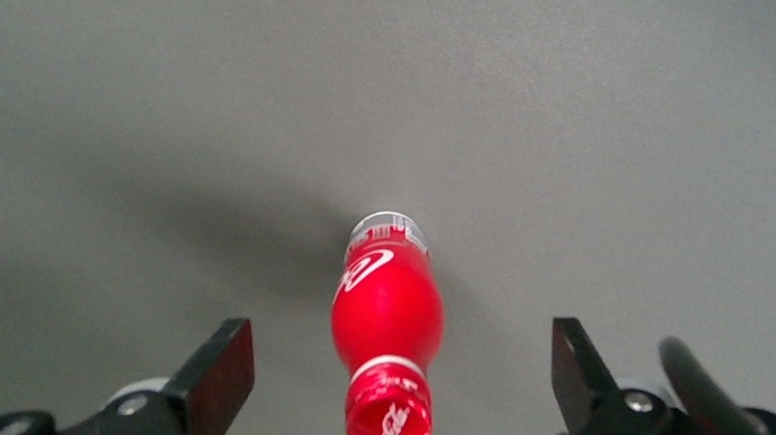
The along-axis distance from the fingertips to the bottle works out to 41 millimeters.
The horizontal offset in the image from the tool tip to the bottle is 7 millimeters to the left.
